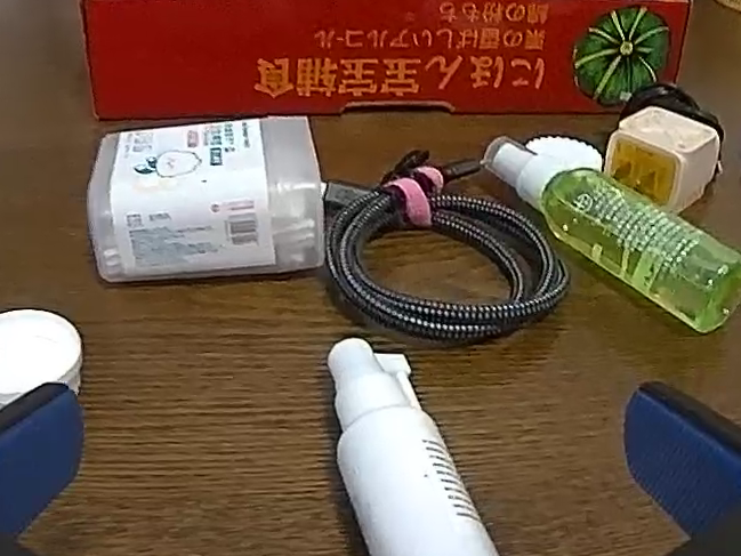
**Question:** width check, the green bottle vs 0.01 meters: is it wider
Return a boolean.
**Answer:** true

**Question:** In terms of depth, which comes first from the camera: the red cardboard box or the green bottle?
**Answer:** the green bottle

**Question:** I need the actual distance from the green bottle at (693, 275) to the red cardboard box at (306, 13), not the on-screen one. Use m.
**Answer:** ~0.230 meters

